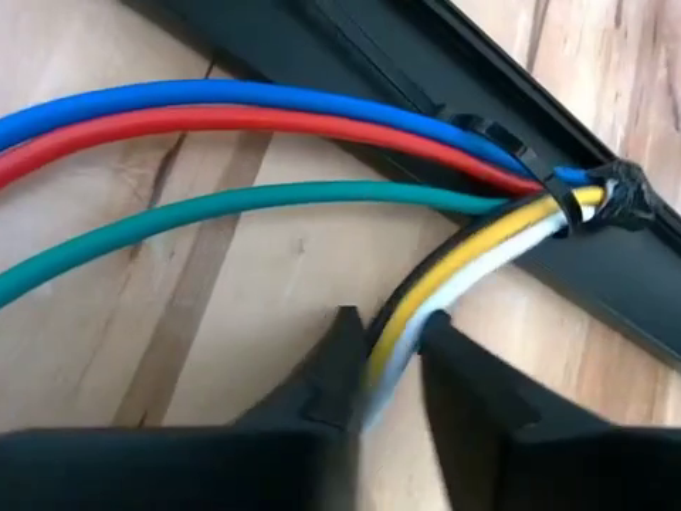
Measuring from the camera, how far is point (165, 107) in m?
0.079

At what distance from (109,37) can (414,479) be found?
0.108 m

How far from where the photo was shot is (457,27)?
0.373 ft

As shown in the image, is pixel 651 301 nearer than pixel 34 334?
No

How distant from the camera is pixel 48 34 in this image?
0.251 ft

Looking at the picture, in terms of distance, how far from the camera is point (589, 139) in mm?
140

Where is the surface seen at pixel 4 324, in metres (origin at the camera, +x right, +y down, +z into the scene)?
(-0.052, 0.011, 0.073)

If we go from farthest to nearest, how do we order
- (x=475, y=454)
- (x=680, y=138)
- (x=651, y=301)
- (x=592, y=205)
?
1. (x=680, y=138)
2. (x=651, y=301)
3. (x=592, y=205)
4. (x=475, y=454)

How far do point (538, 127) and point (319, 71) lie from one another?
0.235ft

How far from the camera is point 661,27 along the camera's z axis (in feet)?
0.571

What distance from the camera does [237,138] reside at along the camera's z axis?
91 millimetres

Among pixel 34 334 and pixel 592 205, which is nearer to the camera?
pixel 34 334

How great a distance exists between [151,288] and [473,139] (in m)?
0.076

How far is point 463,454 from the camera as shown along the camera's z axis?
0.073 metres

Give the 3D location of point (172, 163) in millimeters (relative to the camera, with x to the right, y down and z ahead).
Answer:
(-31, -17, 85)

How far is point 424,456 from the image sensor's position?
105mm

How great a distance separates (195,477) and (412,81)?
0.097 metres
